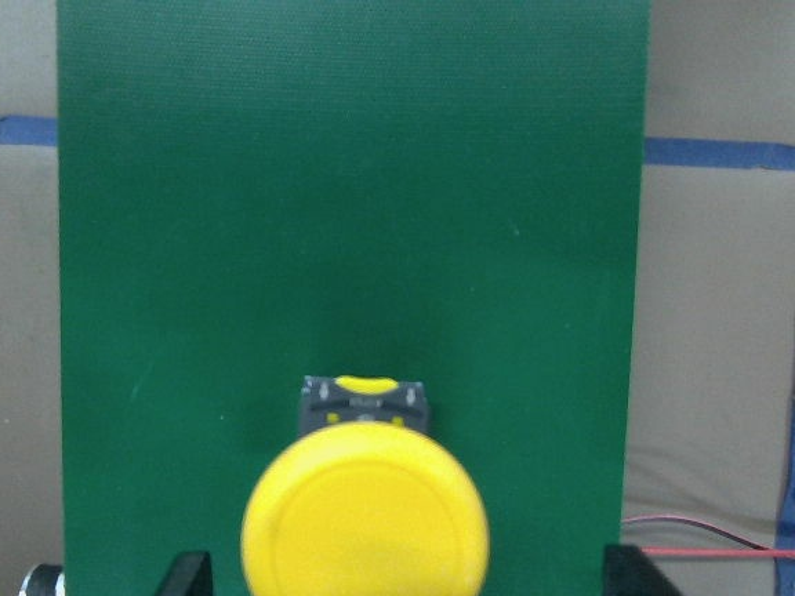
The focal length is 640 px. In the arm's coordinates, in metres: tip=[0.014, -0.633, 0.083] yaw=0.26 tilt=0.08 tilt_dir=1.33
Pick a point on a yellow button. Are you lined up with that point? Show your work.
Yellow button: pixel (363, 540)
Where the gripper would land: (403, 562)
Offset right in the picture ≈ -0.012 m
Offset up in the picture ≈ 0.018 m
Picture right, in the arm's axes = (cos(yaw), sin(yaw)) = (cos(0.26), sin(0.26)) = (0.966, 0.257)
Picture up, in the arm's axes = (-sin(yaw), cos(yaw)) = (-0.257, 0.966)
Move = offset right × picture right + offset up × picture up = -0.012 × (0.966, 0.257) + 0.018 × (-0.257, 0.966) = (-0.016, 0.014) m
New position = tip + move = (0.014, -0.633) + (-0.016, 0.014) = (-0.002, -0.619) m
Distance to move = √((-0.016)² + 0.014²) = 0.021 m
Lined up (within 0.02 m)? 0.021 ≥ 0.02, so no
